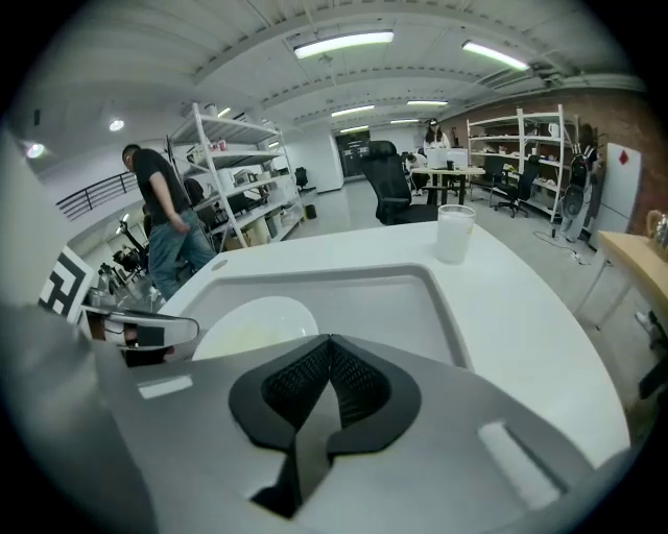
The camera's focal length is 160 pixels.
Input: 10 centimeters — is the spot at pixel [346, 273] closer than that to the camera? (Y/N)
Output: N
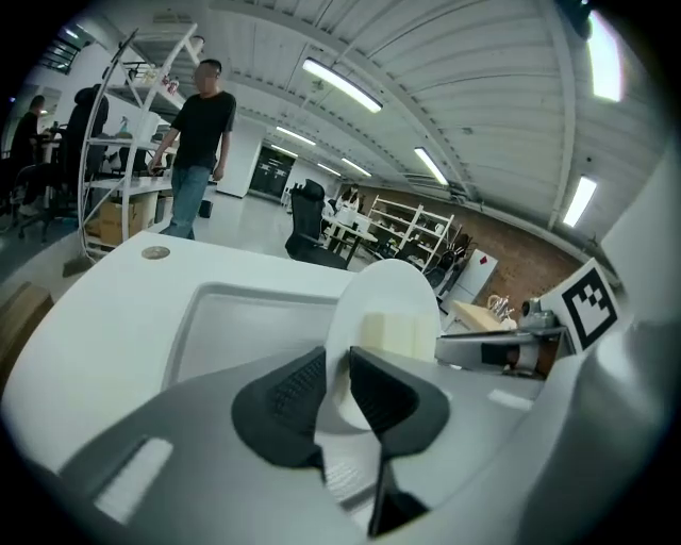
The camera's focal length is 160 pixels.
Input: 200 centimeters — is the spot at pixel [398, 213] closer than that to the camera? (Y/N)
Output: N
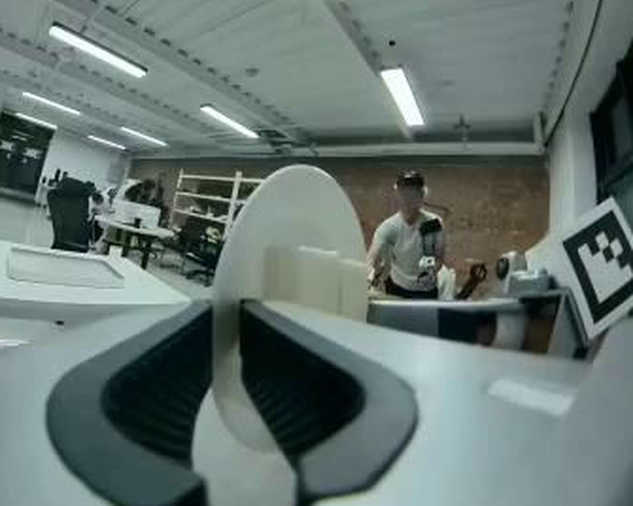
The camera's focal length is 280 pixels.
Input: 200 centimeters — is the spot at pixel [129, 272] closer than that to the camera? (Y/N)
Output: Y
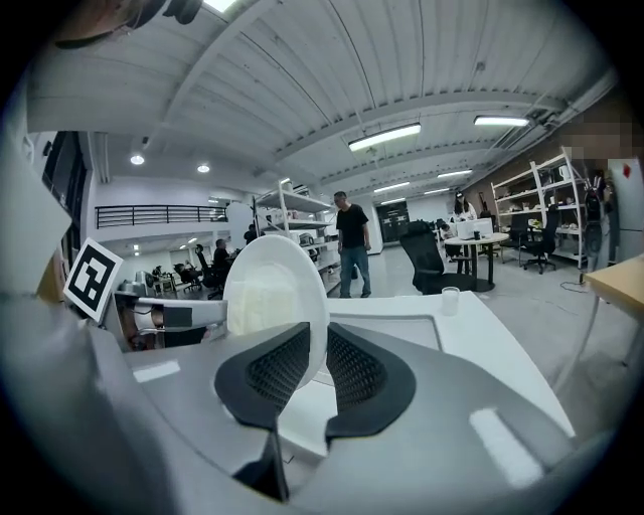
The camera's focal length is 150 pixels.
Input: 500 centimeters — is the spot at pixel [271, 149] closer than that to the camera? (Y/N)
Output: Y
